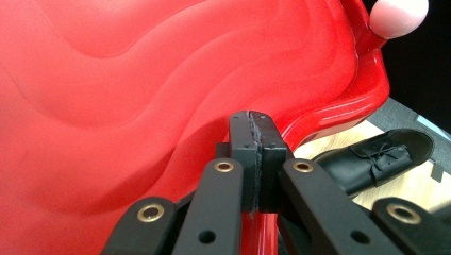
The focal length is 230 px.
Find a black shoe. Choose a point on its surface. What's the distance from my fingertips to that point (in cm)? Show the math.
Where the fingertips would meet: at (246, 131), depth ≈ 11.2 cm
Black shoe: at (364, 165), depth ≈ 41.4 cm
Ahead = object depth − fingertip depth = 41.4 − 11.2 = 30.2 cm
Right of the fingertips ≈ 24.0 cm
Down from the fingertips ≈ 6.6 cm
Total distance = √(ahead² + right² + down²) = √(30.2² + 24.0² + 6.6²) = 39.1 cm
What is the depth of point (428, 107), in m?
1.29
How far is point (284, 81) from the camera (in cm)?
14.3
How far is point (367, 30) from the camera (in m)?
0.17
